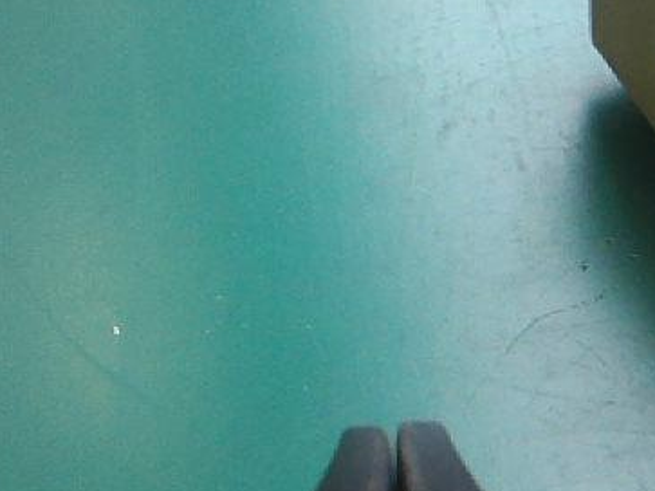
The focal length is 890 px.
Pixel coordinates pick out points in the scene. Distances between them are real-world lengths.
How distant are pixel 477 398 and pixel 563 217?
0.078 meters

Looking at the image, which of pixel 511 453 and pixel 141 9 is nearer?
pixel 511 453

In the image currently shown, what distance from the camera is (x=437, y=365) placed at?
0.995ft

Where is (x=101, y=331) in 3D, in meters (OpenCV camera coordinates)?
(-0.082, 0.031, 0.331)

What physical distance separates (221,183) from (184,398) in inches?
3.57

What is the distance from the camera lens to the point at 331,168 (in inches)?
13.91

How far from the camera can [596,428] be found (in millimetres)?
283

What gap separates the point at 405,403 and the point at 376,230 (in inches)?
2.77

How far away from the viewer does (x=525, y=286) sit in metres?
0.313

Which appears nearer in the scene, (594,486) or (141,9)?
(594,486)

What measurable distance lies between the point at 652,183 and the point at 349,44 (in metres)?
0.142

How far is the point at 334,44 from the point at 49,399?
18.6cm

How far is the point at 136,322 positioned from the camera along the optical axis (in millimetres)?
331

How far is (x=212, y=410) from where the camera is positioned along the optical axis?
0.308m

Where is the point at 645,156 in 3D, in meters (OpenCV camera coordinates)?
(0.120, -0.034, 0.333)

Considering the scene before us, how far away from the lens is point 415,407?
0.297m

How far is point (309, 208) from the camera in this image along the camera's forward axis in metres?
0.345

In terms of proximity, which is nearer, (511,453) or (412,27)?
(511,453)

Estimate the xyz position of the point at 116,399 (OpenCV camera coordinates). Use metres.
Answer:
(-0.073, 0.054, 0.316)

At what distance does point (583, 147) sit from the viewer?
34.0 cm
